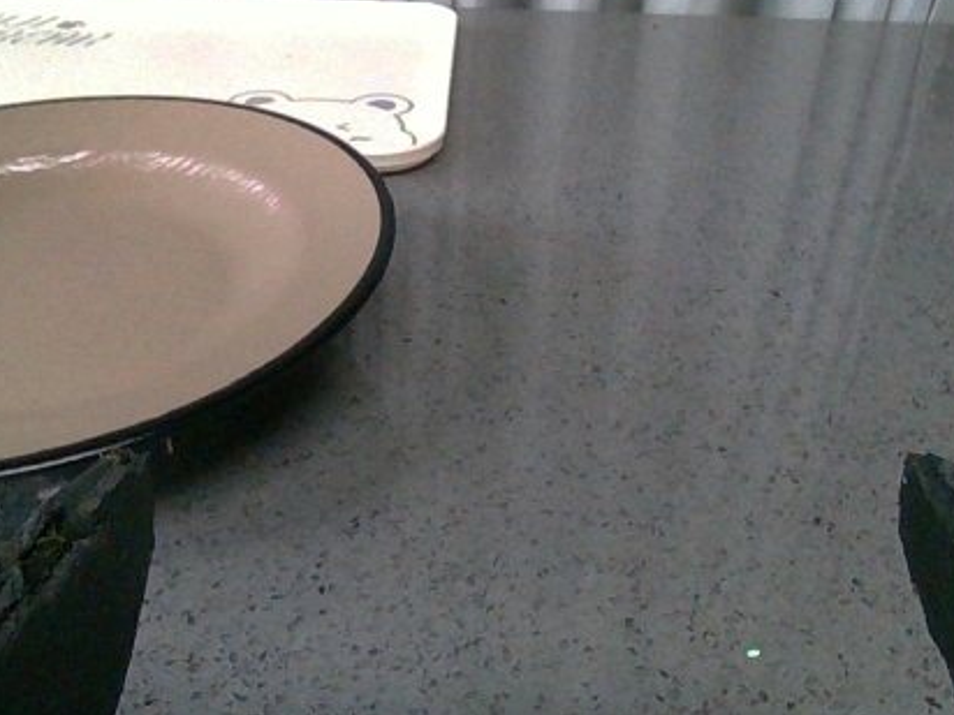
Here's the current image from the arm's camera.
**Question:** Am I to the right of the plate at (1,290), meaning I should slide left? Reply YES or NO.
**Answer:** YES.

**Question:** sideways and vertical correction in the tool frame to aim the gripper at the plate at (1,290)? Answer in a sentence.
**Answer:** The alignment correction needed for the plate at (1,290) in the end effector's frame is 16 centimeters to the left and 10 centimeters down.

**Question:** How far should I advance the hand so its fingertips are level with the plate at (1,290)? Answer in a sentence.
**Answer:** Depth-wise, along the approach, the plate at (1,290) lies in front of the fingers by 20 centimeters.

